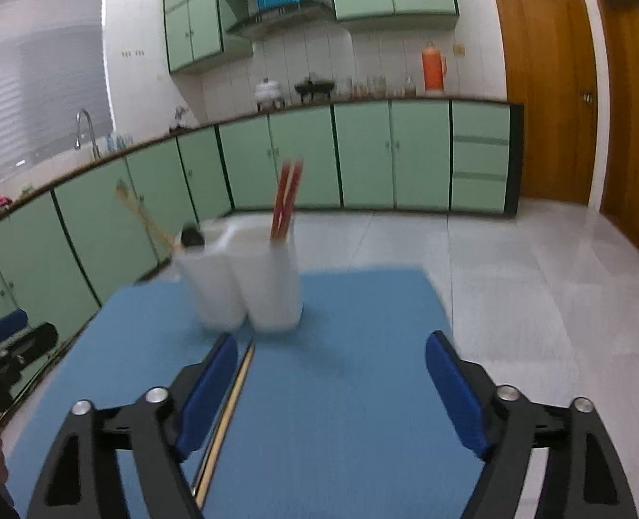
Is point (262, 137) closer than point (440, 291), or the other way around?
point (440, 291)

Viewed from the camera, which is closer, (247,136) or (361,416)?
(361,416)

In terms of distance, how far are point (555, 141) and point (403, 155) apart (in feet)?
4.461

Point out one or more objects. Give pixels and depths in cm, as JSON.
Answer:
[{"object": "holder", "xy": [246, 285], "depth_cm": 31.9}, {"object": "mat", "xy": [355, 409], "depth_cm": 24.3}, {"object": "chopsticks", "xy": [227, 413], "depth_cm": 24.8}]

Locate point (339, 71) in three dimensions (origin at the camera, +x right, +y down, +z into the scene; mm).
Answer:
(140, -1469, 1943)

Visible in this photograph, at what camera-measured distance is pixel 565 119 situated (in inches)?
57.22

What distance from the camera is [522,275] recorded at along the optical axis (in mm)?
1109

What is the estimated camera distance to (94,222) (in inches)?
45.36

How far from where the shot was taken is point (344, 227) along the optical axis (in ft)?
5.835

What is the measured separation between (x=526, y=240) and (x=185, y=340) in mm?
1699

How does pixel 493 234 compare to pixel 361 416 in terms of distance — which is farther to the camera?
pixel 493 234

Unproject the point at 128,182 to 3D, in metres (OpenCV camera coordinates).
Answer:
(-1.063, -0.424, 1.327)

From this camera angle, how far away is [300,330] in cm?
34.7

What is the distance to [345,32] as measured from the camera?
174.5cm

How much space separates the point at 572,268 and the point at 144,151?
242.4 cm

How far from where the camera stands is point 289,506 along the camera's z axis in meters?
0.165

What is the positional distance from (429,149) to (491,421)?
5.808 ft

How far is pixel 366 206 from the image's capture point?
75.50 inches
